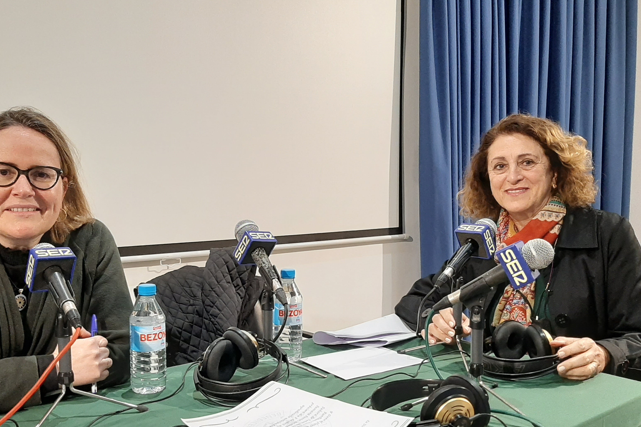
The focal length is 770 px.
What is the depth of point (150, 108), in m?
2.51
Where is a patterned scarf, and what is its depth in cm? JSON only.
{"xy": [509, 236], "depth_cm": 206.9}
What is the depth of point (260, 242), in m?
1.51
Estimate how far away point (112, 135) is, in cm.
244.1
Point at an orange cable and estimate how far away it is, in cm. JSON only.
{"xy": [31, 390], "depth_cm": 132.9}
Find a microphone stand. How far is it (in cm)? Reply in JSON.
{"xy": [69, 378], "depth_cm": 127.0}
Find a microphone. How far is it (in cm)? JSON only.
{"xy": [505, 270], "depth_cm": 128.4}
